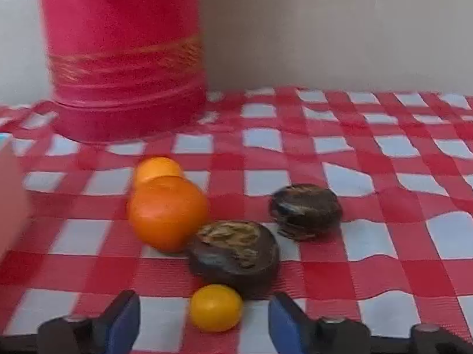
**A lid slides in horizontally and hides the dark brown round fruit at x=233, y=254 only after hiding the smaller orange fruit at x=158, y=170. From which side of the image does it enter: right or left?**
Left

**Which has fewer pixel columns between it and the image's right edge: the smaller orange fruit at x=158, y=170 or the dark brown round fruit at x=233, y=254?**
The dark brown round fruit

